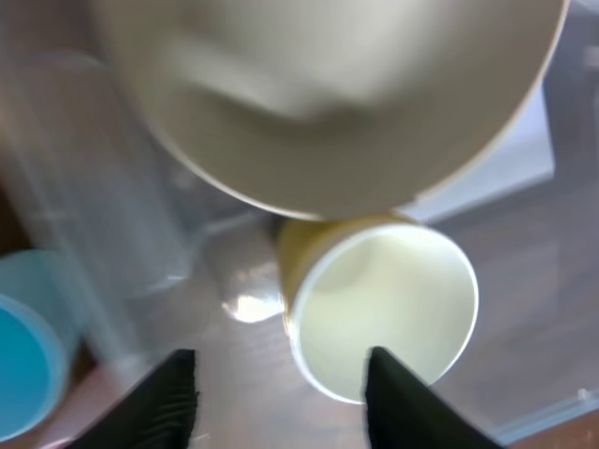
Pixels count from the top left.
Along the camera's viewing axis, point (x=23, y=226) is 22.9 centimeters out.
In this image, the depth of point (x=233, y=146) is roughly 17.6 centimeters.
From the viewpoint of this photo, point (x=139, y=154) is 23.3 centimeters away.
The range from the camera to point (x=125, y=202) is 23.8 centimeters.
